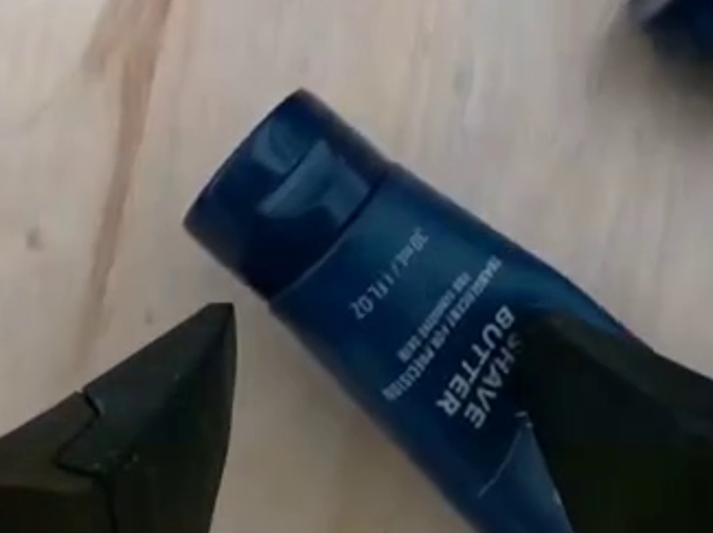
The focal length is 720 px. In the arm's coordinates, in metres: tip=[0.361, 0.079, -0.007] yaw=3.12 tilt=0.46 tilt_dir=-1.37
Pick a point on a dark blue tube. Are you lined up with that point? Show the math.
Dark blue tube: pixel (435, 327)
Spot straight below the gripper: (374, 331)
Error right in the picture ≈ 0.008 m
Error up in the picture ≈ 0.002 m
Picture right, in the arm's axes = (cos(yaw), sin(yaw)) = (cos(3.12), sin(3.12)) = (-1.000, 0.022)
Picture up, in the arm's axes = (-sin(yaw), cos(yaw)) = (-0.022, -1.000)
Move = error right · picture right + error up · picture up = 0.008 · (-1.000, 0.022) + 0.002 · (-0.022, -1.000) = (-0.008, -0.002) m
New position = tip + move = (0.361, 0.079) + (-0.008, -0.002) = (0.353, 0.077) m
Distance to move = √((-0.008)² + (-0.002)²) = 0.008 m
Lined up (within 0.02 m)? 0.008 < 0.02, so yes
